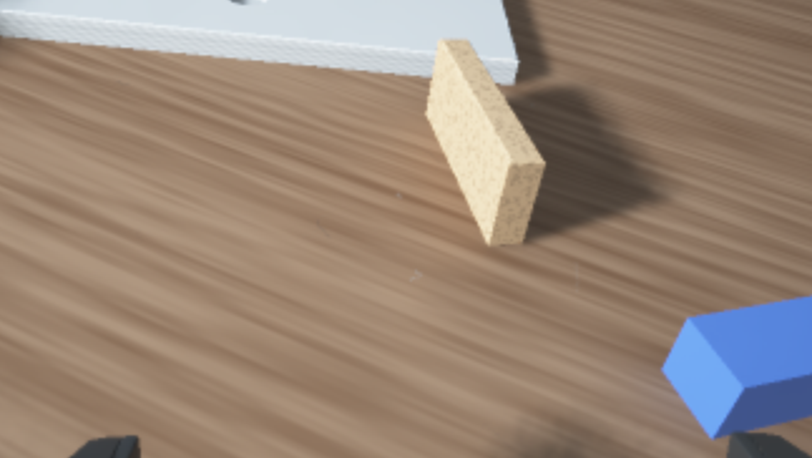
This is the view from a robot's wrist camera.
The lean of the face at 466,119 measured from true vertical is 1 deg.
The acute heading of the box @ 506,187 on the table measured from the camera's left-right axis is 76 deg.
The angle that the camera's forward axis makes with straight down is 50 deg.
